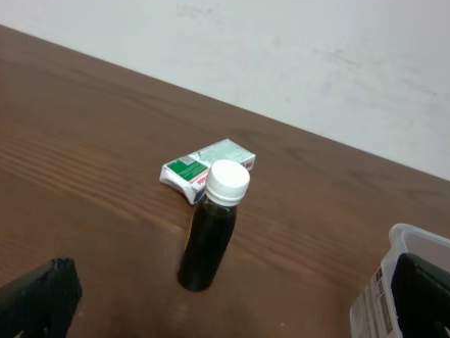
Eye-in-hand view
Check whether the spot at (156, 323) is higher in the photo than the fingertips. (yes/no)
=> no
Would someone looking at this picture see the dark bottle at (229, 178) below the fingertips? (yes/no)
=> no
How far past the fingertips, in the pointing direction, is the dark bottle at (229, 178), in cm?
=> 13.1 cm
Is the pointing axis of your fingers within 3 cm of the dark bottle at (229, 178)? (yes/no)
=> no
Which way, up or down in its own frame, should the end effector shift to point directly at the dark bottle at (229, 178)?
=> down
